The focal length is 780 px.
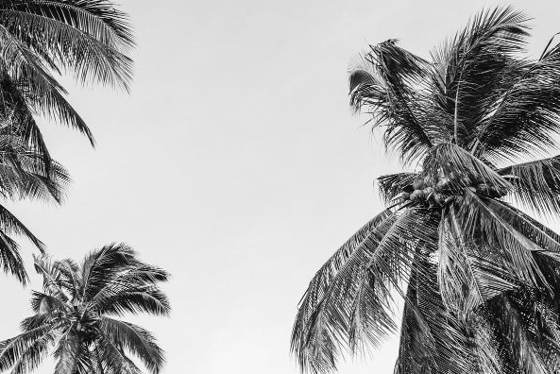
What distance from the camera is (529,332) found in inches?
462

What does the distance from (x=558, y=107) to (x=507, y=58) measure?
3.92 feet

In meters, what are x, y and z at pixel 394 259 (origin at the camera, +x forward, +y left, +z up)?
(12.39, -1.81, -1.15)

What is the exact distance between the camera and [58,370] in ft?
84.5

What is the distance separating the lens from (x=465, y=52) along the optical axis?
13393 millimetres

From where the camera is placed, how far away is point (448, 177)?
1230cm

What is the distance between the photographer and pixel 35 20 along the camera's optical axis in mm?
13465

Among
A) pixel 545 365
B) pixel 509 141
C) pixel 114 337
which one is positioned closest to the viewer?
pixel 545 365

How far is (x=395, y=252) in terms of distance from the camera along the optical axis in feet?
40.6

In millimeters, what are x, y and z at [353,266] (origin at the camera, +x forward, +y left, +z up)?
(12350, -1165, -1265)

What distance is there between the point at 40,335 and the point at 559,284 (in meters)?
19.3

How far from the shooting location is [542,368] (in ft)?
36.5

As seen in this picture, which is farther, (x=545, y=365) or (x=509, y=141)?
(x=509, y=141)

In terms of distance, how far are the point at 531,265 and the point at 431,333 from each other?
6.69 ft

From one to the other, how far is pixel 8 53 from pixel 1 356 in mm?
16506

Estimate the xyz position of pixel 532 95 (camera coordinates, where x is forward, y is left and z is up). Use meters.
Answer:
(12.91, -4.10, 1.47)

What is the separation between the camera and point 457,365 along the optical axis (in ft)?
38.9

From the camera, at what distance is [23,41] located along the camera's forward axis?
13785 millimetres

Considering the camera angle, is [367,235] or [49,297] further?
[49,297]

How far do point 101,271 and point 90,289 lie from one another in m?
0.73

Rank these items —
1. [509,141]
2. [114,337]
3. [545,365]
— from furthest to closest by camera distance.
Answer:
1. [114,337]
2. [509,141]
3. [545,365]

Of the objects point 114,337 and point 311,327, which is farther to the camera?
point 114,337

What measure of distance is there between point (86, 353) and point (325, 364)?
49.3ft
